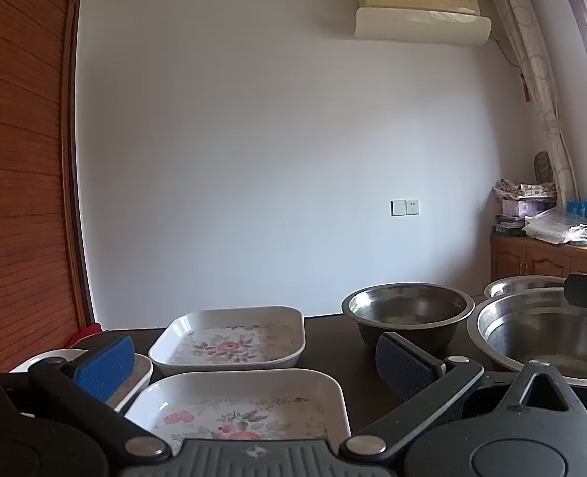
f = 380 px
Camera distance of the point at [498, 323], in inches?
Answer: 9.9 in
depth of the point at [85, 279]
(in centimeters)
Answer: 105.7 cm
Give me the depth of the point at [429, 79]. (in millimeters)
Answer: 1884 mm
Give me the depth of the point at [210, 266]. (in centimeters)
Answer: 197.4 cm
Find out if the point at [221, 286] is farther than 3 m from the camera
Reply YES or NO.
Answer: NO
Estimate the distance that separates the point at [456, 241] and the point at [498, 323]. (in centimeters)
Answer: 188.5 cm
